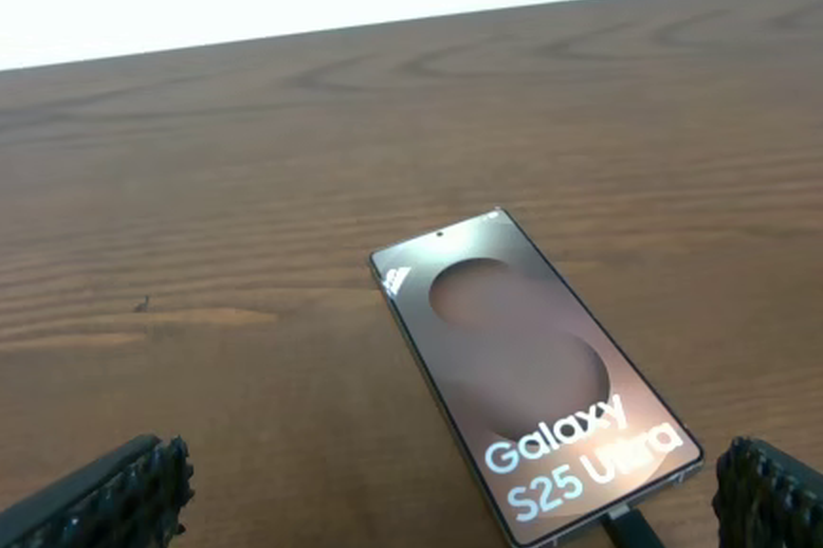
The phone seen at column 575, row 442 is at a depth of 22.7cm.
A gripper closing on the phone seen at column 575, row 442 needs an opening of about 7.7cm.
